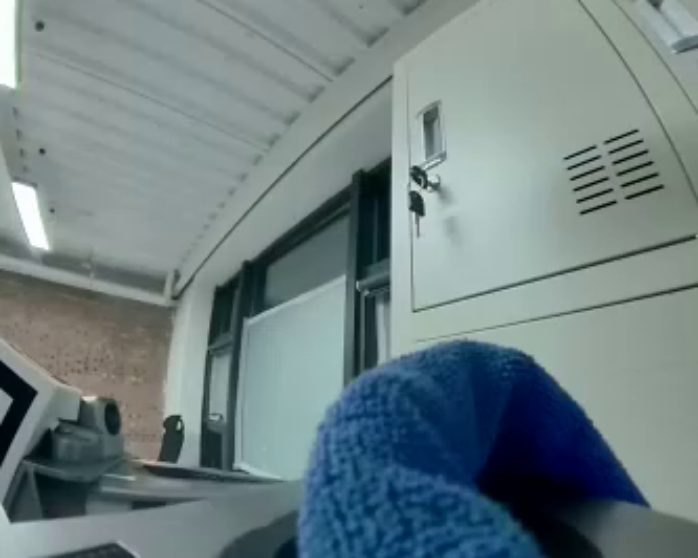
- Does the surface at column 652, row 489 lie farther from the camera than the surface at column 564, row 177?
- nope
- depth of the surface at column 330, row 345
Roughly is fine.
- 179 cm
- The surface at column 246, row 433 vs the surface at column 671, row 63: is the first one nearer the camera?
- nope
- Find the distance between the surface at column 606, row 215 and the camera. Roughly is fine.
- 18 cm
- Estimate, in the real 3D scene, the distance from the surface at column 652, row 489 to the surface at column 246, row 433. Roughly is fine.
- 288 cm
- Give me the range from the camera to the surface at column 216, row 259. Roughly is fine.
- 318 cm
